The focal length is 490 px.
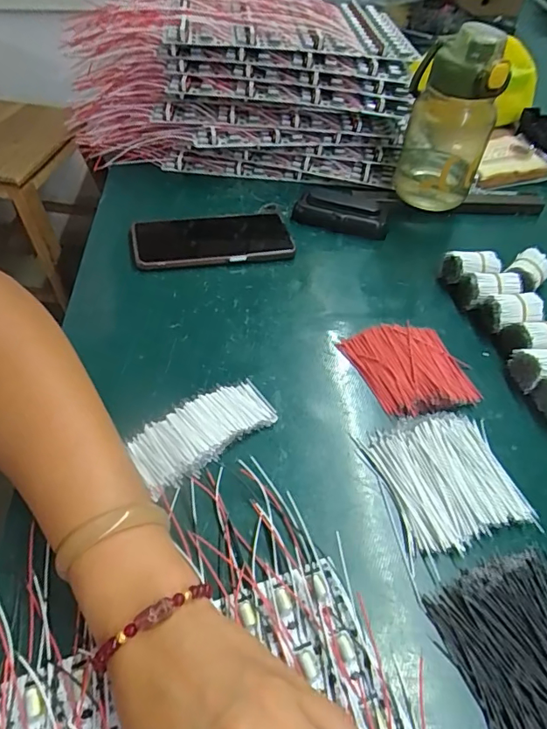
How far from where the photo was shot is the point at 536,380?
39.4cm

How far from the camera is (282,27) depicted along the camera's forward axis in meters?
0.549

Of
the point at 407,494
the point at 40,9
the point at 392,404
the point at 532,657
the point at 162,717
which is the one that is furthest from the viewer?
the point at 40,9

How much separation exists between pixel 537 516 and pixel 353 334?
0.200 meters

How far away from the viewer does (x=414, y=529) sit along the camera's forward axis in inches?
12.66

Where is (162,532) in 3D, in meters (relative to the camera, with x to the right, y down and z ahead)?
(-0.059, 0.090, 0.260)

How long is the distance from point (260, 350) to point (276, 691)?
26.5 centimetres

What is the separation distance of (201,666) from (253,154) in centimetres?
54.7

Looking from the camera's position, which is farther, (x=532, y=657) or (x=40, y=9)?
(x=40, y=9)

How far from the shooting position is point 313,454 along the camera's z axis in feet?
1.178

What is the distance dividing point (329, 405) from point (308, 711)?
0.715 feet

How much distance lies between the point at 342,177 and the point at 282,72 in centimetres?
13.5

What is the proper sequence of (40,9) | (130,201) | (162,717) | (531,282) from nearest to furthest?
(162,717), (531,282), (130,201), (40,9)

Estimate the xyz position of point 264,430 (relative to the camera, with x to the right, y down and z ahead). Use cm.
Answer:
(-0.7, 5.0, 36.7)

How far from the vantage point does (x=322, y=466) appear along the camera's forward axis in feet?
1.155

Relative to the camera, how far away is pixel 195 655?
0.711ft

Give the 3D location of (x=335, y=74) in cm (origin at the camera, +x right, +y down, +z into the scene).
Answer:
(6.9, -32.6, 54.9)

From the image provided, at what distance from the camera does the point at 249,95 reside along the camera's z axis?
0.558 m

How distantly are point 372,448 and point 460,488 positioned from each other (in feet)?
0.215

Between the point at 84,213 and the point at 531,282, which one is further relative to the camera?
the point at 84,213

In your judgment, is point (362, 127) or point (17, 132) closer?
point (362, 127)

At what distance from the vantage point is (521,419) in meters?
0.399

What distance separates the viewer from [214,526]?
31.7 centimetres
